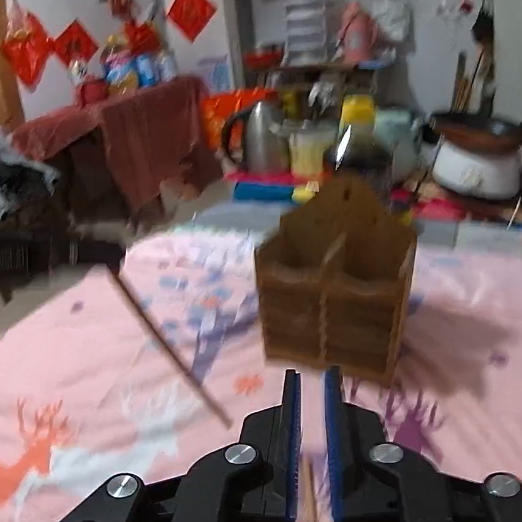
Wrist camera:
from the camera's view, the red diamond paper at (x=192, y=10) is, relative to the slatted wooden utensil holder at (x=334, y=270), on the left.
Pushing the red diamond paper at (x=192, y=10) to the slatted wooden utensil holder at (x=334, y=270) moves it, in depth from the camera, closer
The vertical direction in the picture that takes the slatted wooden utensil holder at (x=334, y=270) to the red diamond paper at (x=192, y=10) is up.
